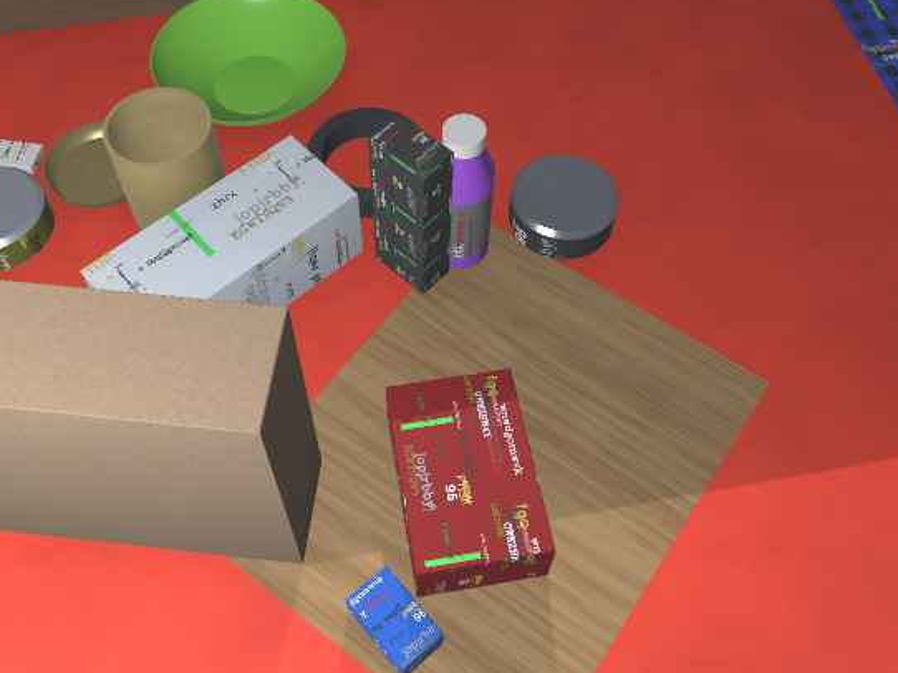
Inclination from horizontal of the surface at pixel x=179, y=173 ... 90 degrees
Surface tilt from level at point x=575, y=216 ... 0 degrees
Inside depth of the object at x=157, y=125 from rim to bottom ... 10.2 centimetres
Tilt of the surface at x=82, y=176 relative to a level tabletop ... 0 degrees
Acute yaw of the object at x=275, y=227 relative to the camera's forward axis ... 45 degrees
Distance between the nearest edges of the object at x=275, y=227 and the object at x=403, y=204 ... 1.3 centimetres
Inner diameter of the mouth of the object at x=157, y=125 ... 7.2 centimetres
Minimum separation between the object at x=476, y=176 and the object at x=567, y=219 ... 2.0 centimetres
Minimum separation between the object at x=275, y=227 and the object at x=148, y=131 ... 0.8 centimetres
